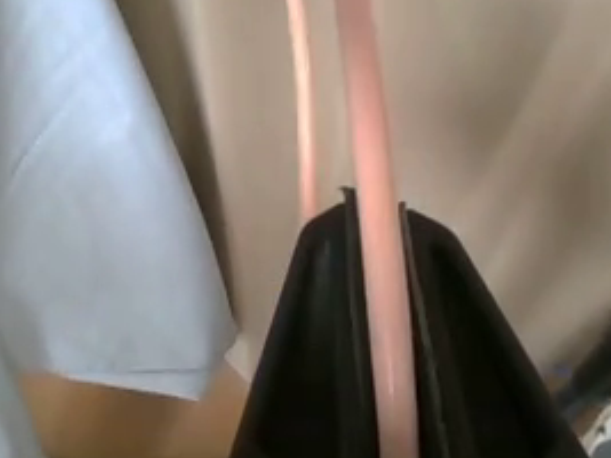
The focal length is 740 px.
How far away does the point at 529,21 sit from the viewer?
53.0 centimetres

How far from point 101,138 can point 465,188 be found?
0.37 m

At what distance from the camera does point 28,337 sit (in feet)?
1.90

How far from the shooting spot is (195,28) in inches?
21.74

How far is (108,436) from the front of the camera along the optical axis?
1.04 meters

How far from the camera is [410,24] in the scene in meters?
0.53

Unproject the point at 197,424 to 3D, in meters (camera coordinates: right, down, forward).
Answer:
(-0.153, 0.283, 1.055)

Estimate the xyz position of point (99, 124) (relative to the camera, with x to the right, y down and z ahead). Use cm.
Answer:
(-13.9, -7.0, 50.8)

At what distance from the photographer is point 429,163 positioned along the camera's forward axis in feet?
2.28

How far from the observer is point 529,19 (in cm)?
52.7

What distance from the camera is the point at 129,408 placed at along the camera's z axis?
1.06m

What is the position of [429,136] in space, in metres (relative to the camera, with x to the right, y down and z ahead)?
(0.111, -0.081, 0.658)

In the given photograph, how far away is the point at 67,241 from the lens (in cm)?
55.4
